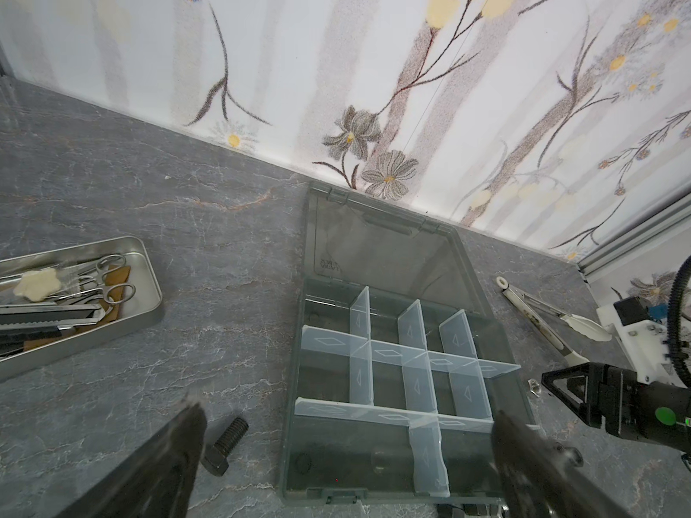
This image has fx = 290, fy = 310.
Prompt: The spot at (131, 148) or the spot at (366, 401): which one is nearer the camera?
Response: the spot at (366, 401)

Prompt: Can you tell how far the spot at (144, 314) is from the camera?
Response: 271 mm

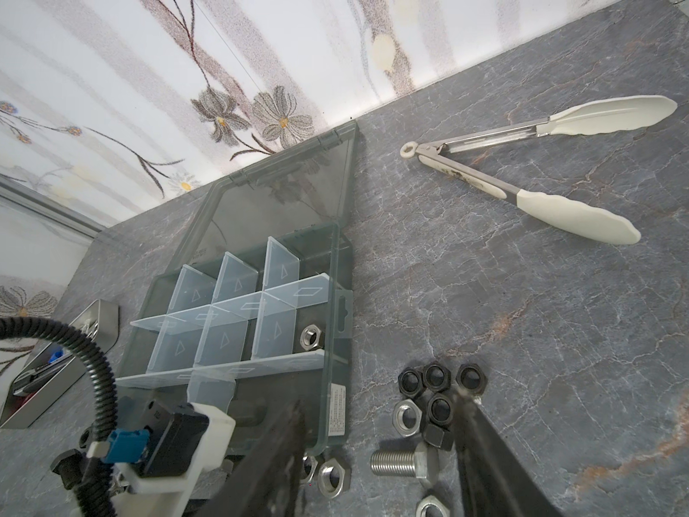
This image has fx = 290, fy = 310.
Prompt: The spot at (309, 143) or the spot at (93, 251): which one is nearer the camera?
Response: the spot at (309, 143)

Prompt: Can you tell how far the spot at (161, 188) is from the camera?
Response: 686 mm

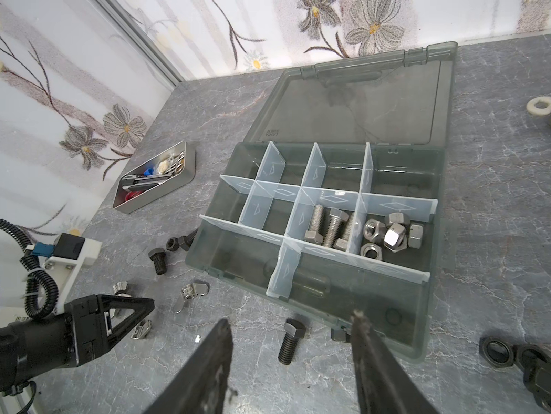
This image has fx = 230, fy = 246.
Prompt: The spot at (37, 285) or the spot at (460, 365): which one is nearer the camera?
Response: the spot at (460, 365)

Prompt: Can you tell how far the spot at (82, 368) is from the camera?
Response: 419 mm

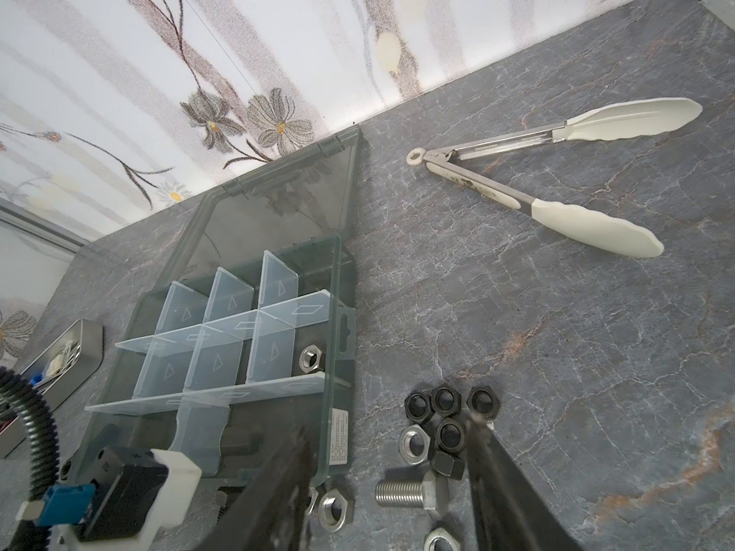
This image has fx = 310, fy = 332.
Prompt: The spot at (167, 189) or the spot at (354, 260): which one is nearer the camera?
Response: the spot at (354, 260)

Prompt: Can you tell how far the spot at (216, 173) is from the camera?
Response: 598 mm

